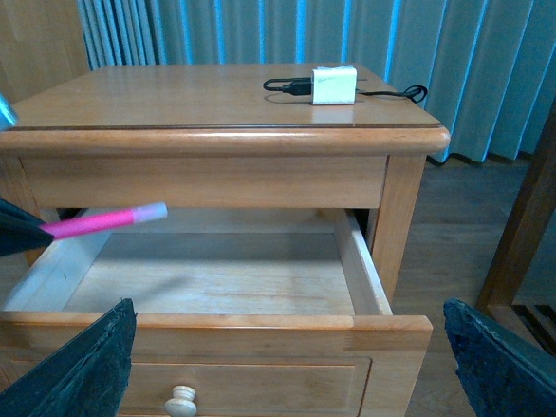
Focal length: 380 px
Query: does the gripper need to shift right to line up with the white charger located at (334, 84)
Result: Yes
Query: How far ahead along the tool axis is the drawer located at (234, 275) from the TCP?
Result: 30.2 cm
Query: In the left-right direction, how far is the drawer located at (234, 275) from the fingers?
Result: 3.2 cm left
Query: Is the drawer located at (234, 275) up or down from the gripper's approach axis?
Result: Down
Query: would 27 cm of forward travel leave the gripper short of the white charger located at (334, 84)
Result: Yes
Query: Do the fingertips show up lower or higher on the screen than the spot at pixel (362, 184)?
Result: Lower
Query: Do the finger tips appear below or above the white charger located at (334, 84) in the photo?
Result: Below
